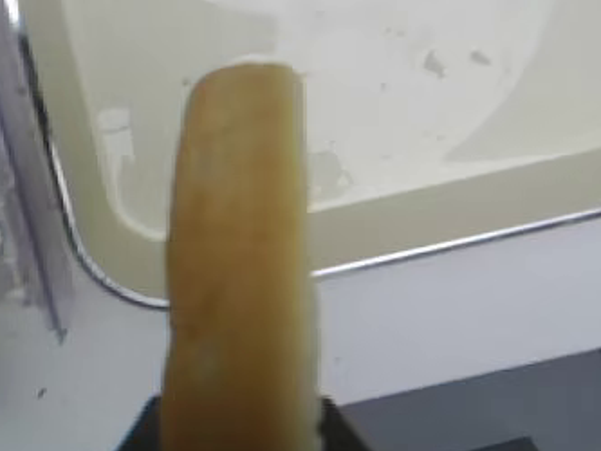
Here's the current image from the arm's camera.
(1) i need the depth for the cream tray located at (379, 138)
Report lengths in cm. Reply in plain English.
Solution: The distance between the lens and the cream tray located at (379, 138) is 26.0cm.
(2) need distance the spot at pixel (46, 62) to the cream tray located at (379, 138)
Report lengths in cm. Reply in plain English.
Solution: As the crow flies, the spot at pixel (46, 62) to the cream tray located at (379, 138) is 9.6cm.
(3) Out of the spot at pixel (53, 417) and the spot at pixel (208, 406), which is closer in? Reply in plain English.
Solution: Comparing the spot at pixel (53, 417) and the spot at pixel (208, 406), the smaller distance from the camera belongs to the spot at pixel (208, 406).
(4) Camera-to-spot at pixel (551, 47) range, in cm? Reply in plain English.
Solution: The camera's distance to the spot at pixel (551, 47) comes out to 26.1cm.
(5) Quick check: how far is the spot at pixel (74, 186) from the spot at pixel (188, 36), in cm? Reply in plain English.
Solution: A string stretched from the spot at pixel (74, 186) to the spot at pixel (188, 36) would measure 5.1cm.
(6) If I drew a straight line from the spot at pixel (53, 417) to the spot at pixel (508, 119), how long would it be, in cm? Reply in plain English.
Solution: The spot at pixel (508, 119) lies at a distance from the spot at pixel (53, 417) of about 16.6cm.
